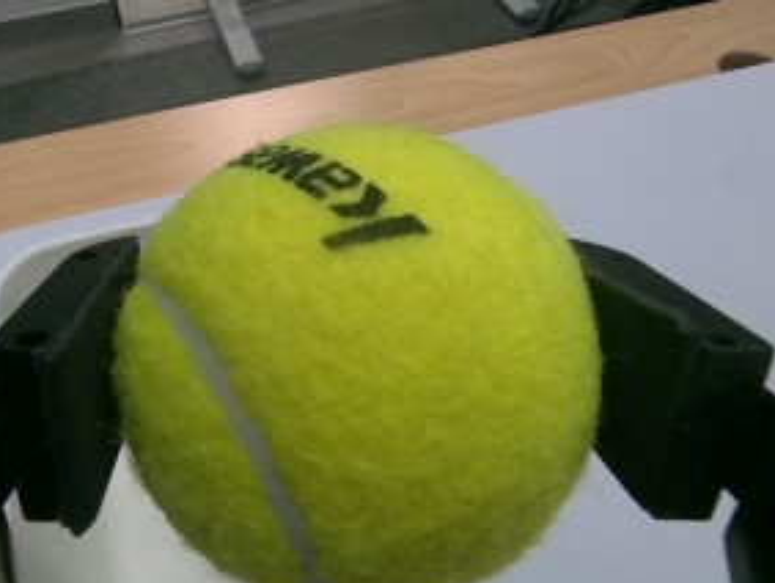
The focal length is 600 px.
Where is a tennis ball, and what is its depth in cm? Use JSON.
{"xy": [355, 369], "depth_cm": 6.8}
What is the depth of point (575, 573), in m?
0.223
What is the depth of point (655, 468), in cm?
8.4
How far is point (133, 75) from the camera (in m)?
1.515
